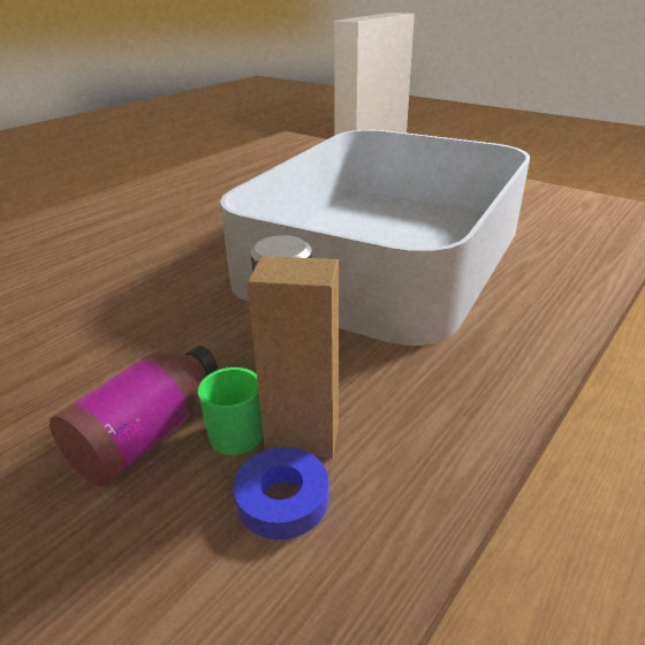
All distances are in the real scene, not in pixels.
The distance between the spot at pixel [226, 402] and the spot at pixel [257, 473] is 87 millimetres.
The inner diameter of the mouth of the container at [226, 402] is 45 millimetres.
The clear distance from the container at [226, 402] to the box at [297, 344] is 4 millimetres.
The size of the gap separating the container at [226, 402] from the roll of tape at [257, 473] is 22 millimetres.
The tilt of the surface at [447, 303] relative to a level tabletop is 90 deg.
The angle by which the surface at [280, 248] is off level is 0 deg.
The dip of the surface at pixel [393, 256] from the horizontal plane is 90 deg.
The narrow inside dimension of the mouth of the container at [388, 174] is 286 millimetres.
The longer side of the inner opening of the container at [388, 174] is 382 millimetres.
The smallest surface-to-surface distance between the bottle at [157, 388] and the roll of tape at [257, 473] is 72 millimetres.
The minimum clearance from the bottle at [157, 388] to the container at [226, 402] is 8 millimetres.
